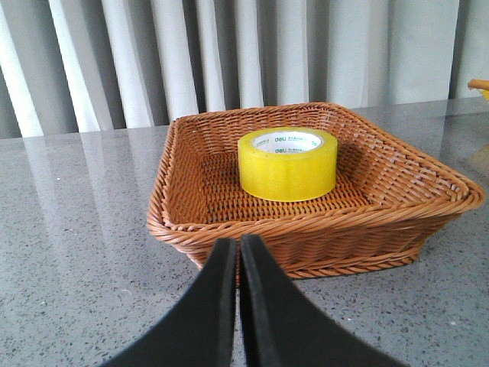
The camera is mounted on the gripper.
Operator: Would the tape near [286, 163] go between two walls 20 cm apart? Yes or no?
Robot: yes
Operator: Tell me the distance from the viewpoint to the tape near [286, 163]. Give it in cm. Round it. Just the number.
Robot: 37
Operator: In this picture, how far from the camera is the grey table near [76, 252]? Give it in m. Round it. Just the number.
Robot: 0.35
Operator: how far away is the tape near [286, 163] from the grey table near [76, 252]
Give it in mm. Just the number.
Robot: 214
